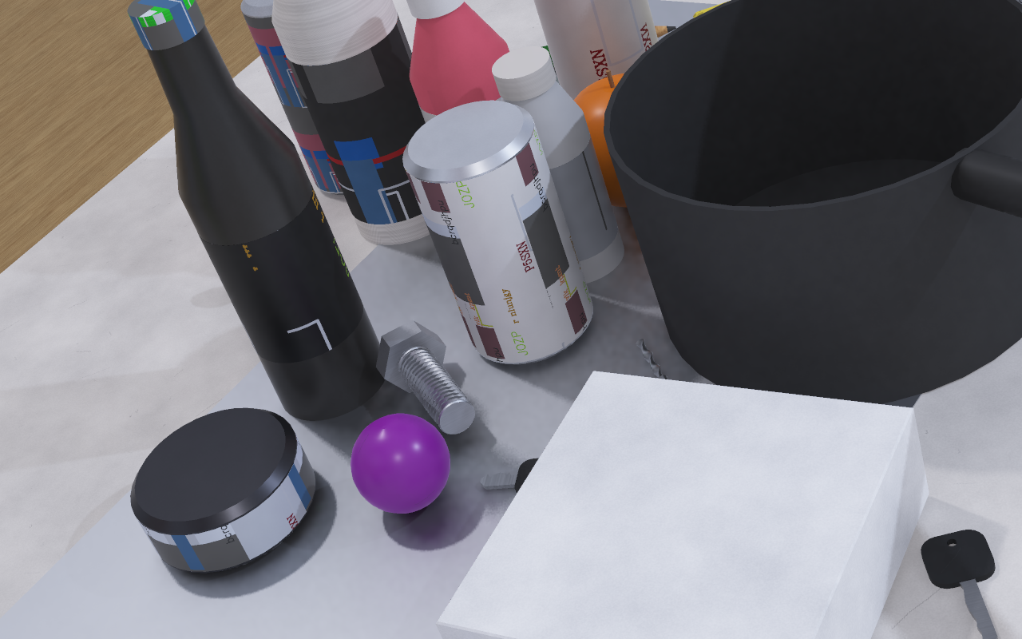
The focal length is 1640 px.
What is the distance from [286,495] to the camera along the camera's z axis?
2.528 ft

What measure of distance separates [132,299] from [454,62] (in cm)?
27.6

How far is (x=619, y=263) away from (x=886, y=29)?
0.600ft

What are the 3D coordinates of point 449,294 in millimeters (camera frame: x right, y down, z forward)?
(-34, -14, 902)

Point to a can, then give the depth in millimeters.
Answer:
(499, 231), 780 millimeters

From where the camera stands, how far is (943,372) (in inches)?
28.82

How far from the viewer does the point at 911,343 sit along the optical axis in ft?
2.355

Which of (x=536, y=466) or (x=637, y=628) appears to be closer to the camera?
(x=637, y=628)

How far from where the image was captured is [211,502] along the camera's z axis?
2.502 ft

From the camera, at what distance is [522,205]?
778mm

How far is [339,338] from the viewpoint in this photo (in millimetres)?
823

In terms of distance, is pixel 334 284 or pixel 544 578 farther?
pixel 334 284

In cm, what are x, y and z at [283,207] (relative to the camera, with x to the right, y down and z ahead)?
(-10.8, -5.3, 77.6)

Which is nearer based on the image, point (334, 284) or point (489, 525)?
point (489, 525)

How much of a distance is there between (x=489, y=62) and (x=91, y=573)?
0.326m

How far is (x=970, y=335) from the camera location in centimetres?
72.5

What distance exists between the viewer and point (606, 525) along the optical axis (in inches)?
25.82

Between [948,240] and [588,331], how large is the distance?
213mm
